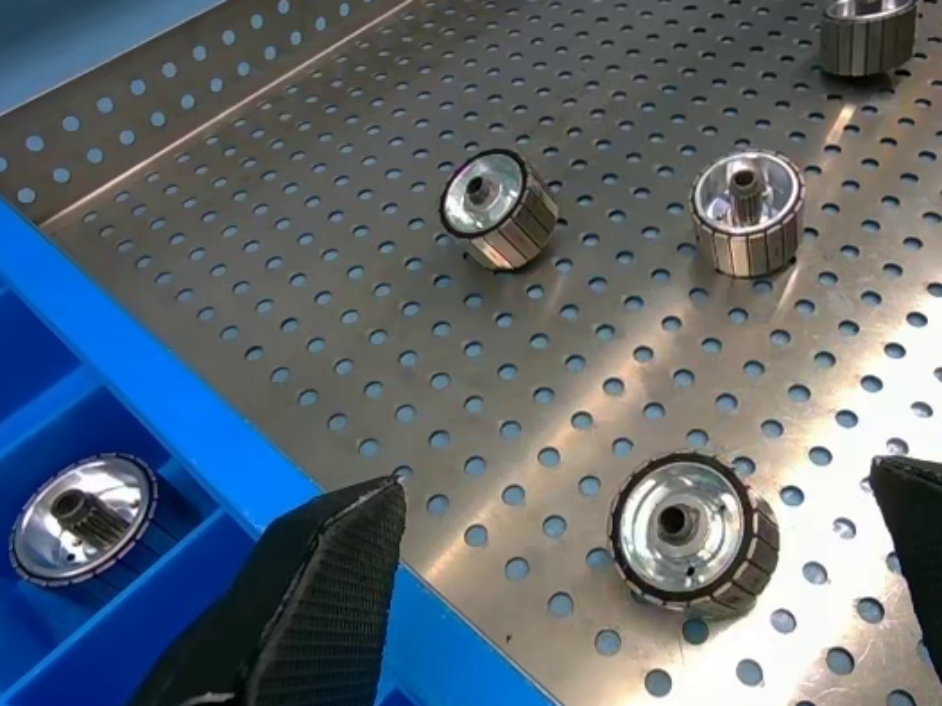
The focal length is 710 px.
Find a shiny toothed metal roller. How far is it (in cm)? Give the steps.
Position in the image: (869, 25)
Edges: (821, 30), (916, 30)
Span in the image = 916 - 821 = 95 px
Actual span ≈ 4.1 cm
Depth = focal length * actual span / span in the image = 710 * 4.1 / 95 = 30.6 cm
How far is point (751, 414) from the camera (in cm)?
23.9
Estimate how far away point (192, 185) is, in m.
0.361
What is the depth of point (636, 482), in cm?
20.2
